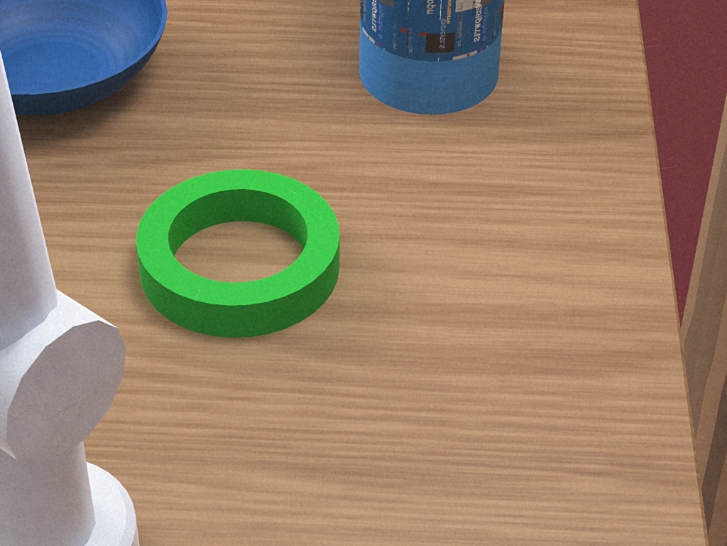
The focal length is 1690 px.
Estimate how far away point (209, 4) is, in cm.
112.3
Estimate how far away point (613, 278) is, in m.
0.93
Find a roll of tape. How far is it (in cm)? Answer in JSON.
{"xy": [238, 299], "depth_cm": 88.5}
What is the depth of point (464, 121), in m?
1.03
